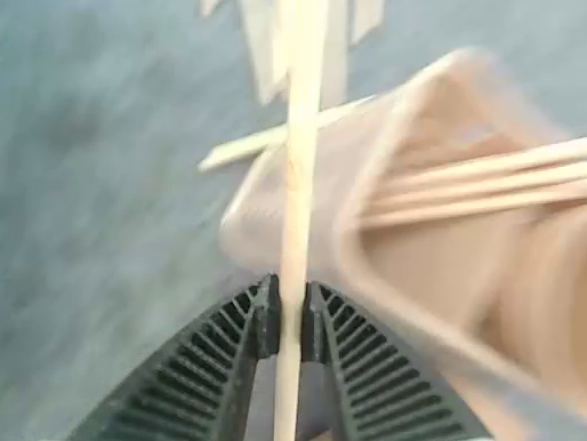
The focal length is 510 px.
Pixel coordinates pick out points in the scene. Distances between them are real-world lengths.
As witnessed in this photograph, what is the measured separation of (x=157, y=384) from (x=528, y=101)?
1.095 ft

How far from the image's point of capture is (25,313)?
25.2 centimetres

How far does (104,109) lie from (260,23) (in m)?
0.092

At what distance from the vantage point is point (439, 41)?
317 mm

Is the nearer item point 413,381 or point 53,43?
point 413,381

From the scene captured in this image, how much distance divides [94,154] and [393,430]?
8.57 inches

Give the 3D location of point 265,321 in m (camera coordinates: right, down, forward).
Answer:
(-0.006, 0.022, 0.115)

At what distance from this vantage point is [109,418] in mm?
83

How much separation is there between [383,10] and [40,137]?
0.198 m

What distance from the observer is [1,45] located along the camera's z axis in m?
0.242

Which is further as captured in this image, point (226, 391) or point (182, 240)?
point (182, 240)

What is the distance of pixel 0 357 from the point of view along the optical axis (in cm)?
24.9

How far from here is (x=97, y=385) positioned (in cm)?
26.3

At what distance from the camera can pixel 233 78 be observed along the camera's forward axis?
276 millimetres

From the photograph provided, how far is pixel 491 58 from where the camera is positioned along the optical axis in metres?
0.332

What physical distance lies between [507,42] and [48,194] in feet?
0.957

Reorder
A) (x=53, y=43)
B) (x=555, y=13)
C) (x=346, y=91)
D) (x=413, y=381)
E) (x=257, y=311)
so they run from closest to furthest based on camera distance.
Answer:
(x=413, y=381) < (x=257, y=311) < (x=53, y=43) < (x=346, y=91) < (x=555, y=13)

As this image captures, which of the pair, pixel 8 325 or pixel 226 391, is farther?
pixel 8 325

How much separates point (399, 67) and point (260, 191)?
0.390ft

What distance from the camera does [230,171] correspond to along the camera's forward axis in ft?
0.915

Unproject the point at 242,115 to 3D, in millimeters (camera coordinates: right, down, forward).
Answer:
(-27, -56, 280)

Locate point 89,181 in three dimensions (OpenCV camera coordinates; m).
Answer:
(-0.098, -0.019, 0.257)

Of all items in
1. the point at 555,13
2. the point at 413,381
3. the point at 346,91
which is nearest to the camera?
the point at 413,381
